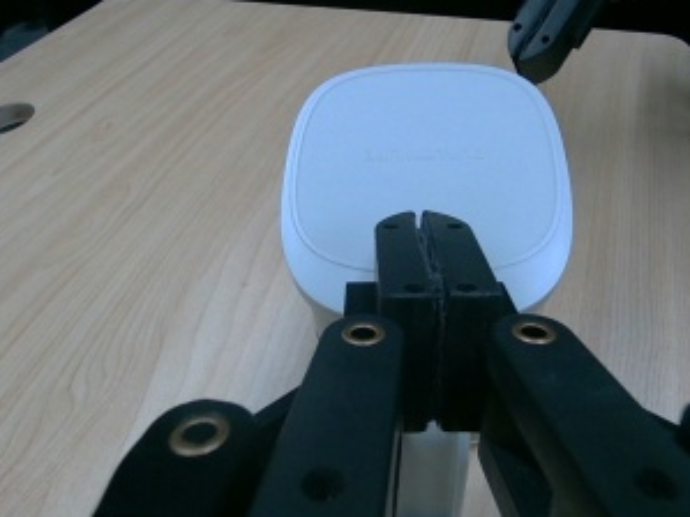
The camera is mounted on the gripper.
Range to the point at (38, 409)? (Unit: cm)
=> 24.2
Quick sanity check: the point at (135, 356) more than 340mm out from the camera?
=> no
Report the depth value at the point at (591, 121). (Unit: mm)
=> 346
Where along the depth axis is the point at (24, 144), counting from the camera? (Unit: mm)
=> 403
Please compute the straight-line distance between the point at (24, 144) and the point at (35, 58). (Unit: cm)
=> 16.0
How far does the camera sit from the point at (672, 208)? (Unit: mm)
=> 280
